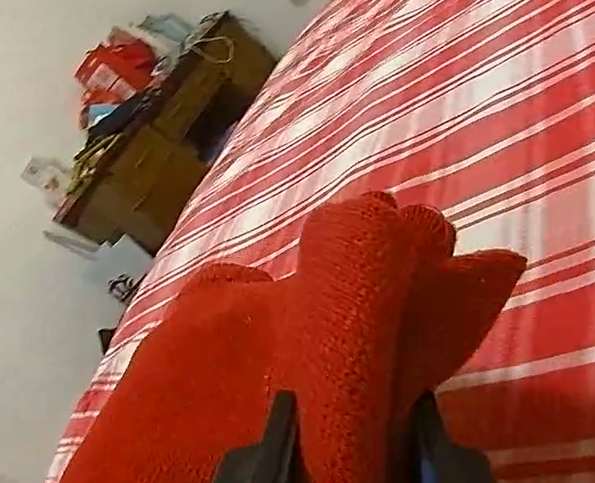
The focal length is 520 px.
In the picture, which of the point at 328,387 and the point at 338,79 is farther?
the point at 338,79

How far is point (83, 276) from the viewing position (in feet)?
7.265

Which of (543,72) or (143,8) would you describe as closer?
(543,72)

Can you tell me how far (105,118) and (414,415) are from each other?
7.070 ft

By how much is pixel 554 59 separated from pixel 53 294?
220.8 centimetres

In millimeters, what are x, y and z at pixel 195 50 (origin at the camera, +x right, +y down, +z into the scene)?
(-490, -890, 2262)

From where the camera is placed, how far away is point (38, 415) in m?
1.914

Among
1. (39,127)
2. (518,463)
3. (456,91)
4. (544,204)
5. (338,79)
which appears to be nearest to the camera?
(518,463)

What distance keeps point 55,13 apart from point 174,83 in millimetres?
988

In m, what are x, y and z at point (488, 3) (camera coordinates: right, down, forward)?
(0.216, -0.283, 0.527)

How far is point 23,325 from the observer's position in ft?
6.495

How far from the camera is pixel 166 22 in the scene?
2.542 meters

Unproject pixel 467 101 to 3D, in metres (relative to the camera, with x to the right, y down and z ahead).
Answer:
(0.146, -0.124, 0.420)

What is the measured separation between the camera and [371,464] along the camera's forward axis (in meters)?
0.095

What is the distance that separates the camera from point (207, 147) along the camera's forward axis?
234.6cm

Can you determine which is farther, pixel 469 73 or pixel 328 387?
pixel 469 73

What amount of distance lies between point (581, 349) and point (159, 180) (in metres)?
1.945

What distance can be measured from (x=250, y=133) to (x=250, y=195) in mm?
300

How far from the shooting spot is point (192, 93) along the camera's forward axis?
2198mm

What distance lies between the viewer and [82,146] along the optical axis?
2.337 meters

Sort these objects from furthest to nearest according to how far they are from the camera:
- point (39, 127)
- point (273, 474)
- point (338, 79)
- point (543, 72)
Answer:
point (39, 127)
point (338, 79)
point (543, 72)
point (273, 474)

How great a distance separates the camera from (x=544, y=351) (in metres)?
0.216

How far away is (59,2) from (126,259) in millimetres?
1517
